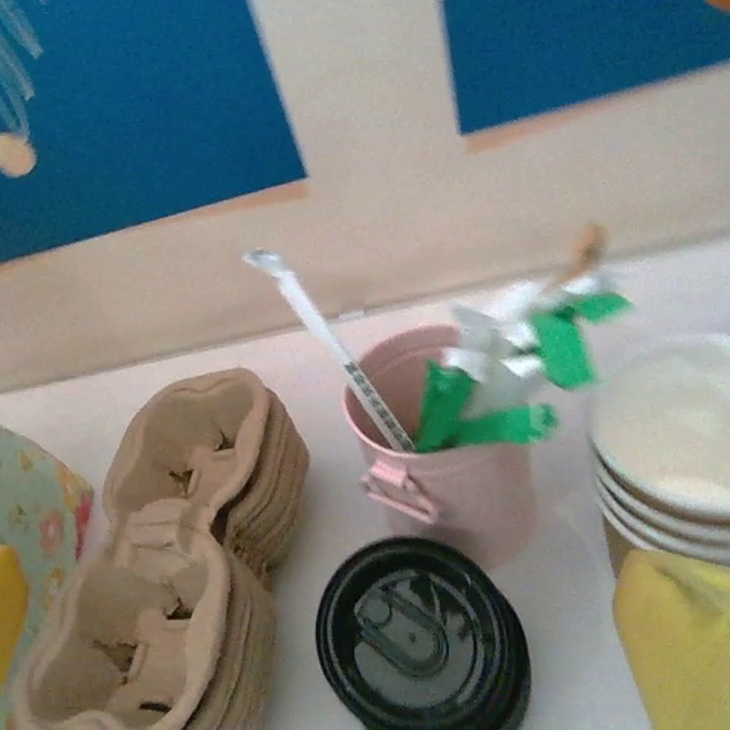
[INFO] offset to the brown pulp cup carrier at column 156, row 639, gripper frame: left: 0.09 metres / down: 0.21 metres / forward: 0.15 metres
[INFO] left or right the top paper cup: right
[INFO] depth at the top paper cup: 0.27 metres
